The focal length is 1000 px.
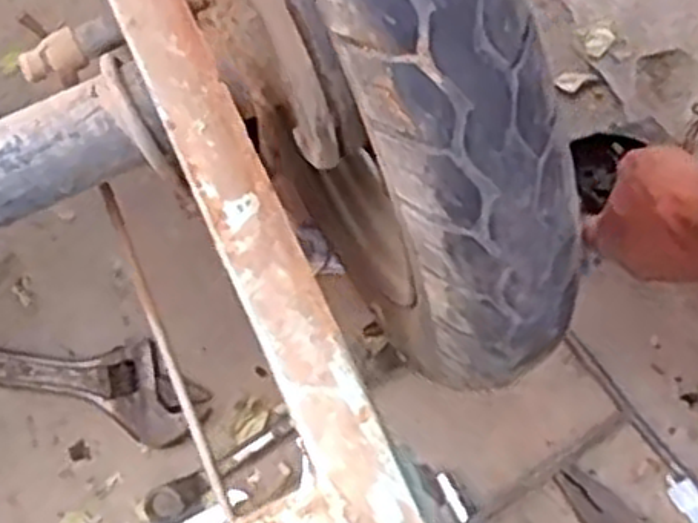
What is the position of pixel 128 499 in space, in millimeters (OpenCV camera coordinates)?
(-156, 166, 709)

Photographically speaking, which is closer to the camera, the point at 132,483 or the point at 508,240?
the point at 508,240

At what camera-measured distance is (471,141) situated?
37.3cm

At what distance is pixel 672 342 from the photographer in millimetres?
735

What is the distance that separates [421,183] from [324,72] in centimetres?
13.7

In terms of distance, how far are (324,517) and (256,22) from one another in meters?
0.260

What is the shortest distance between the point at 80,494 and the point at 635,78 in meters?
0.511

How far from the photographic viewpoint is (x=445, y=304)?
43.3 cm

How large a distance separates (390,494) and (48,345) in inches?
16.87

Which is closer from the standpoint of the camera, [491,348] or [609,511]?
[491,348]

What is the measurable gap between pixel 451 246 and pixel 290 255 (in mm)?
64

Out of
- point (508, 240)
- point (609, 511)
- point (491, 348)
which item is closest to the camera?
point (508, 240)

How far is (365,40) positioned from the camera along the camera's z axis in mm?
363

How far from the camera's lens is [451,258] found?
0.407 metres

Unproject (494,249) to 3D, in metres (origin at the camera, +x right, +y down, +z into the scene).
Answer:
(0.057, -0.006, 0.403)

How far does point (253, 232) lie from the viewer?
1.297 feet

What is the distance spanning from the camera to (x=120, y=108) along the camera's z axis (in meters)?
0.523

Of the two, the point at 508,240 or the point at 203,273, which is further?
the point at 203,273

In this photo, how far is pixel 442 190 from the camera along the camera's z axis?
0.387m

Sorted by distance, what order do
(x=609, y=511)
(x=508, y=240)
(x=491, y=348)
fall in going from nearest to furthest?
(x=508, y=240), (x=491, y=348), (x=609, y=511)

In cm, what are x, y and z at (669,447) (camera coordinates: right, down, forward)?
(22.3, 12.8, 72.3)

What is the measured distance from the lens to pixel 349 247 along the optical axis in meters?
0.659

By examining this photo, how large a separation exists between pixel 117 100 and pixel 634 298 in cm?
41.1
